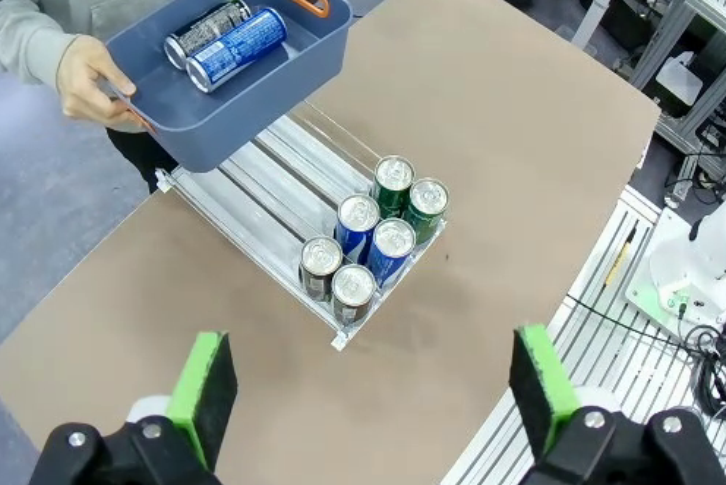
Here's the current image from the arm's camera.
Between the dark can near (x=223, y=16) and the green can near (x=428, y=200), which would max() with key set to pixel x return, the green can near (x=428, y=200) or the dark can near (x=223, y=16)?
the green can
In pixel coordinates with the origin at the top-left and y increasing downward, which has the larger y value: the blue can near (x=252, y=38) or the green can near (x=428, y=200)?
the green can
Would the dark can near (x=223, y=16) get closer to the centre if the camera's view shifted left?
yes
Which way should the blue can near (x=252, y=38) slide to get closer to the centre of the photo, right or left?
right
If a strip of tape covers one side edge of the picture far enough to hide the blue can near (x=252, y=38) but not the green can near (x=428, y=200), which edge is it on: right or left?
left
